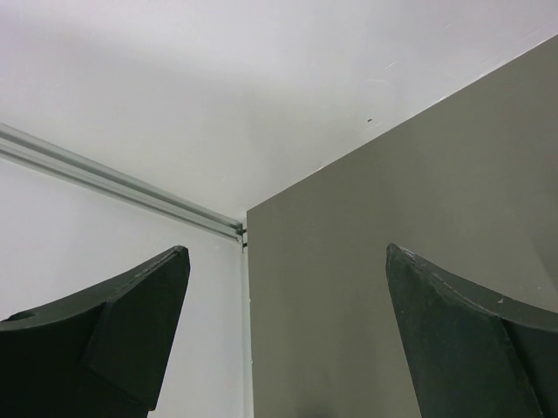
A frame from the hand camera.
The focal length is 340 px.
[request] How far does the surface at (217, 360) sit from the surface at (23, 39), in mm? Roughly is fine. Reply in plain English.
[reply] I get 496 millimetres.
[request] How far does the surface at (302, 290) sit from the surface at (472, 258), in mm? Roughly is fine. Reply in plain English.
[reply] I get 234 millimetres.
[request] How far does the surface at (51, 133) sit from the surface at (466, 277), in mm? Roughly is fine. Reply in plain English.
[reply] I get 540 millimetres.
